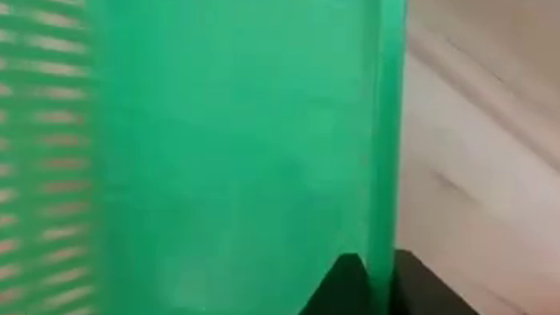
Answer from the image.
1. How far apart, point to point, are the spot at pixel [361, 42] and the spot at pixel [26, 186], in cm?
11.2 cm.
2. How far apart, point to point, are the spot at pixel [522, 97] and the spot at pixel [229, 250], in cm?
11.4 cm.
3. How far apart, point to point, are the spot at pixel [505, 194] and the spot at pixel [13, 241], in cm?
16.1 cm.
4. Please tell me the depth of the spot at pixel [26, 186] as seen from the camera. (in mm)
158 mm.
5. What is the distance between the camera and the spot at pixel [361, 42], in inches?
6.4 in.
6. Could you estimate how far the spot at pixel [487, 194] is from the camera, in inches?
7.0 in.
